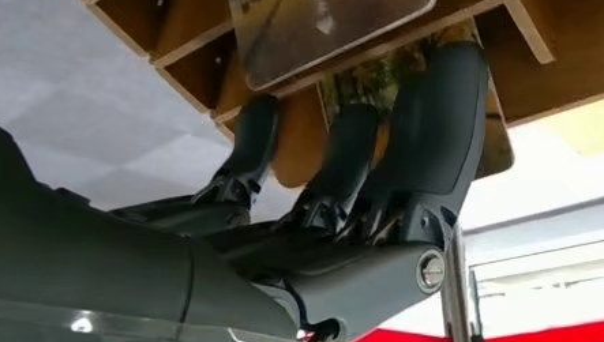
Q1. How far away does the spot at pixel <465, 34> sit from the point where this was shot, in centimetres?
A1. 12.9 centimetres.

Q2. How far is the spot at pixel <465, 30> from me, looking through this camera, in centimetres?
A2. 12.9 centimetres.

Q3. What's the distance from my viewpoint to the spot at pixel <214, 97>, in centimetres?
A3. 16.3 centimetres.

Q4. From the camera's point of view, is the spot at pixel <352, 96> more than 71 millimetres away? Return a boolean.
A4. True

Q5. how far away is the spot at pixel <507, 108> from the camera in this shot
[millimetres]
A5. 127 millimetres.

